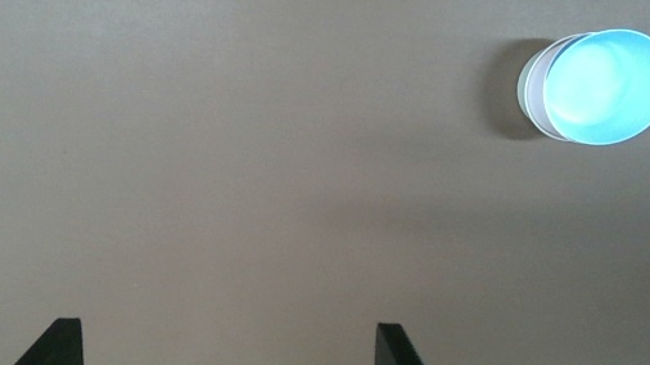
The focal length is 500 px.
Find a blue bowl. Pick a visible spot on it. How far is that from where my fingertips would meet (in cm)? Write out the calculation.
Where the fingertips would meet: pixel (229, 352), depth ≈ 16.4 cm
Blue bowl: pixel (605, 88), depth ≈ 55.8 cm
Ahead = object depth − fingertip depth = 55.8 − 16.4 = 39.4 cm
Right of the fingertips ≈ 40.0 cm
Down from the fingertips ≈ -14.8 cm
Distance = √(ahead² + right² + down²) = √(39.4² + 40.0² + (-14.8)²) = 58.1 cm
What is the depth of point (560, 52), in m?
0.509
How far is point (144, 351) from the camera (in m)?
0.676
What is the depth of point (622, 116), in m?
0.545
